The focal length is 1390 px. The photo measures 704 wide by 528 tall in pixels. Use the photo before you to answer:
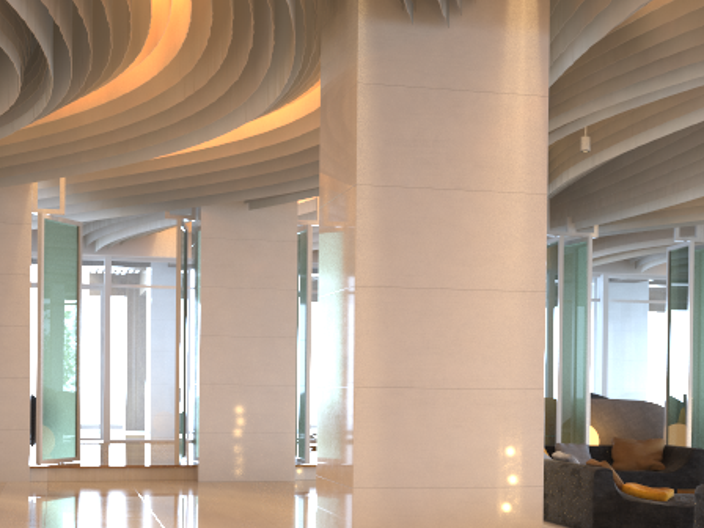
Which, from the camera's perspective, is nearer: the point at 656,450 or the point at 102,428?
the point at 656,450

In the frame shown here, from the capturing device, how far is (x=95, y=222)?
22476 mm

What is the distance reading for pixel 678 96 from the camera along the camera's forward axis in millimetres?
11805

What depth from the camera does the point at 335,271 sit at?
30.4 ft

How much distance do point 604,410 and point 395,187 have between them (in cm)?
1430

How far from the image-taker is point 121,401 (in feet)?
82.9

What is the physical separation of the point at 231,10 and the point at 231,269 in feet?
28.8

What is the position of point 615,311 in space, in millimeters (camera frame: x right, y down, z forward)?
(5208, 939, 27368)

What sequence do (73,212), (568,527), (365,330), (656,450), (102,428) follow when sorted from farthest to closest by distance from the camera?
1. (102,428)
2. (73,212)
3. (656,450)
4. (568,527)
5. (365,330)

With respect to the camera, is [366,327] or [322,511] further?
[322,511]

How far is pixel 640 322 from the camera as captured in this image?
90.1ft

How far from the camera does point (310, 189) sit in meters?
16.8

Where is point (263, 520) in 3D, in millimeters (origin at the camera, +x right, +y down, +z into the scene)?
(-823, 2371, 12787)

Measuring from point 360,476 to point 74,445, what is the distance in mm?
10812

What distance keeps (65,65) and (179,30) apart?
3.31 feet

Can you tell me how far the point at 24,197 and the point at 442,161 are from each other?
10.3 m

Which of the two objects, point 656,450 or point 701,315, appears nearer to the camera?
point 656,450

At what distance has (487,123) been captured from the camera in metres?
8.91

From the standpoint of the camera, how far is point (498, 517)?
28.6ft

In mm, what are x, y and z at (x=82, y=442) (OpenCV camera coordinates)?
(-4746, 3155, 24743)

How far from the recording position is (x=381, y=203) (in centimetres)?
872

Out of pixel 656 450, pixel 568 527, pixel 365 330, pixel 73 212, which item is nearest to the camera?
pixel 365 330

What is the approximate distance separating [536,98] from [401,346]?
182cm
